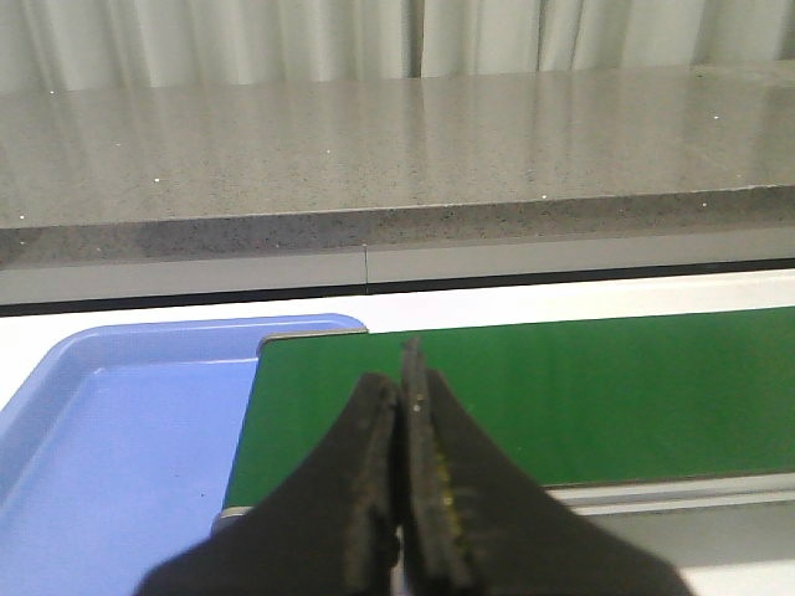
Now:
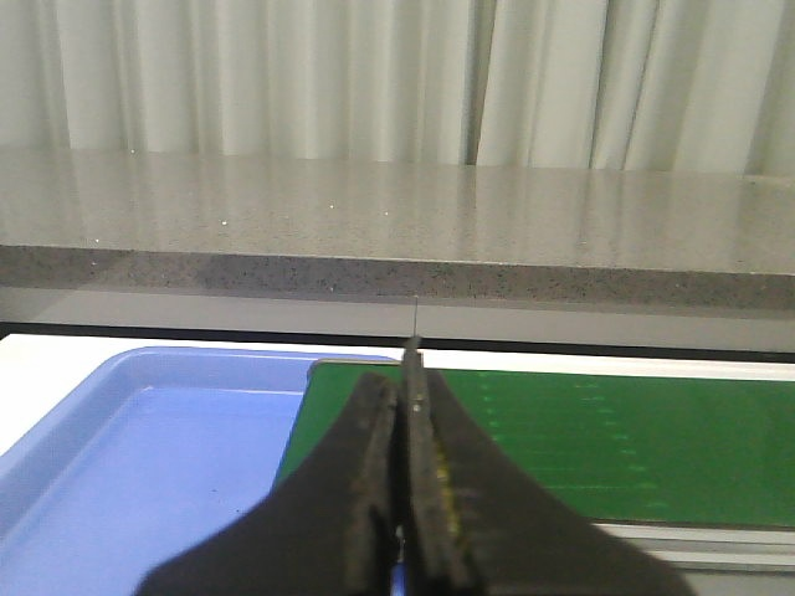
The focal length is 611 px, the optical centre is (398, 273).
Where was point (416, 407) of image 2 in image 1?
on the gripper
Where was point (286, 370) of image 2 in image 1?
[237, 338]
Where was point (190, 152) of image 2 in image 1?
[114, 87]
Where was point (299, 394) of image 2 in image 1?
[252, 364]
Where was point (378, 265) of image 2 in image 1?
[321, 217]
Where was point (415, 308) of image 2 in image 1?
[364, 257]
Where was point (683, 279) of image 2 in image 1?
[626, 204]
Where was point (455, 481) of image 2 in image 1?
on the gripper
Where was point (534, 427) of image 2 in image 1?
[479, 390]
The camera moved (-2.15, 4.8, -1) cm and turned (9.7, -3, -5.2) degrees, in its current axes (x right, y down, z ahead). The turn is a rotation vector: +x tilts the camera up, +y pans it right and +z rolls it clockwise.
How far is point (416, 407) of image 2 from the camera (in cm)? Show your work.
Same point in image 1: it moves with the camera, so can't triangulate
Depth ≈ 9.7 cm
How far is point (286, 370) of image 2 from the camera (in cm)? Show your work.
Same point in image 1: (237, 338)
Lens distortion: small
With the camera's turn undone = (237, 338) rotated by (-9.7, 3, 5.2) degrees = (256, 430)
Parallax in y = 430 - 370 = 60 px
Pixels from centre = 430 - 273 = 157 px
Depth = (focal length * move down - pixels from centre * move ahead) / parallax = (611 * 4.8 - 157 * (-1)) / 60 = (2932.8 - (-157)) / 60 = 3089.8 / 60 = 51.5 cm
